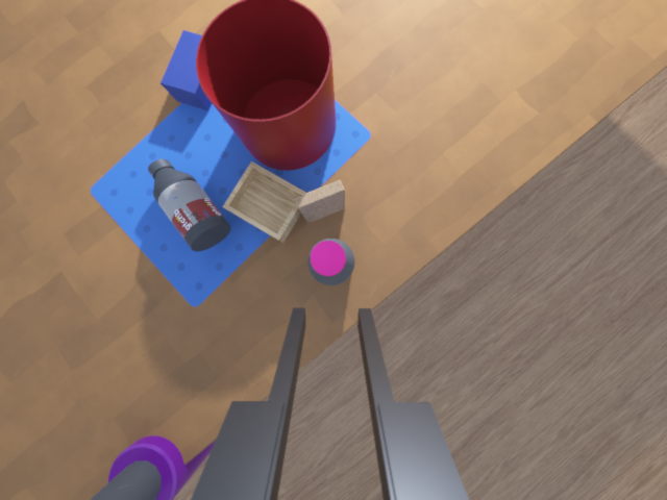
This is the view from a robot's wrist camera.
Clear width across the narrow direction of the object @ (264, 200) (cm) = 6.1
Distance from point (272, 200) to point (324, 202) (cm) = 10.1
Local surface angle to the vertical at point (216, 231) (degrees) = 1
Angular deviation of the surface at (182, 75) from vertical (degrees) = 90
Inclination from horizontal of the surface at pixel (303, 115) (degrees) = 90
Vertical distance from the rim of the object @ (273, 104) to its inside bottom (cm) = 12.0
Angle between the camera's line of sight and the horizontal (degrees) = 83
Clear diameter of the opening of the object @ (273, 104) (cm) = 13.8
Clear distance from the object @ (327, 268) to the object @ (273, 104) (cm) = 12.7
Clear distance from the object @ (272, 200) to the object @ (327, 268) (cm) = 5.7
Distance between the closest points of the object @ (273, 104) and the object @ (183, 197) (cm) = 8.2
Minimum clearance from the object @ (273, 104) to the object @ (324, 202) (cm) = 6.6
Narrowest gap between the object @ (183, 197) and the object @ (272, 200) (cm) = 0.7
